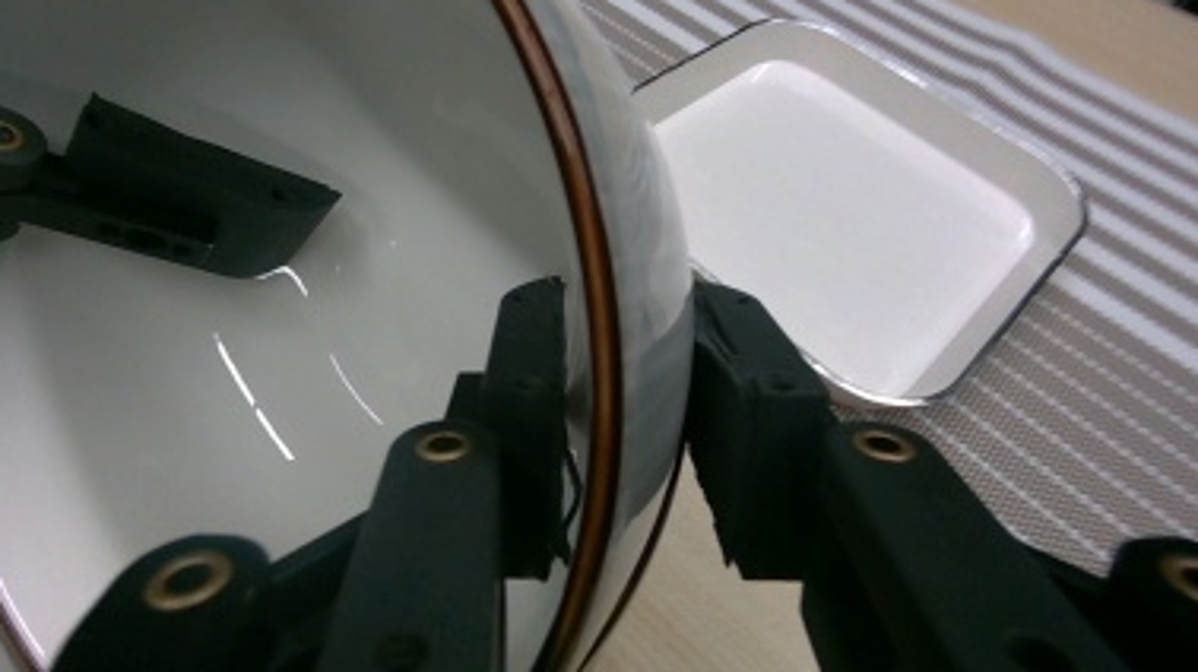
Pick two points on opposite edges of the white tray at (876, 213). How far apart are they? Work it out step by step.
Real size: about 15.3 cm
Edges: (695, 62), (1000, 329)
Size in pixels = sqrt((1000 - 695)^2 + (329 - 62)^2) = 405 px
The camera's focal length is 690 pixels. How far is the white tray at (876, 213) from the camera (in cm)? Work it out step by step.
Depth = focal length * real size / size in pixels = 690 * 15.3 / 405 = 26.1 cm
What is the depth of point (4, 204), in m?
0.08
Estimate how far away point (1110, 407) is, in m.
0.22
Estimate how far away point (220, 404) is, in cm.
16.0
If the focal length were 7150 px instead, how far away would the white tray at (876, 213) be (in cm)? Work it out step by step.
Depth = focal length * real size / size in pixels = 7150 * 15.3 / 405 = 270.1 cm
